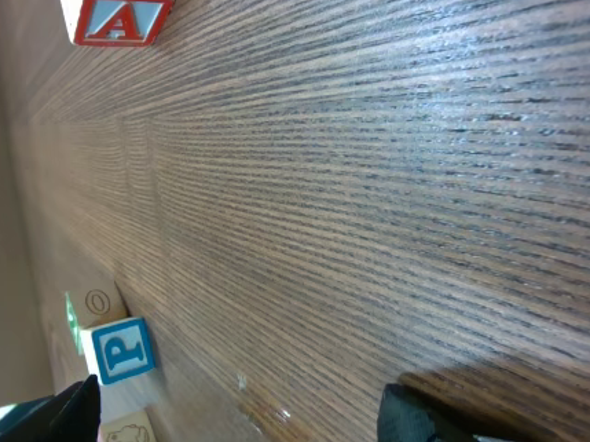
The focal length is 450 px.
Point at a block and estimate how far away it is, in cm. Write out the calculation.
Location: (113, 19)
Edge pixels: (65, 19), (164, 19)
Size in pixels = 164 − 65 = 99 px
True size ≈ 3.2 cm
Depth = focal length × true size / size in pixels = 450 × 3.2 / 99 = 14.5 cm
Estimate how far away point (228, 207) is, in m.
0.14
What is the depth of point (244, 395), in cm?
15.5
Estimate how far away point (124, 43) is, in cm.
16.0
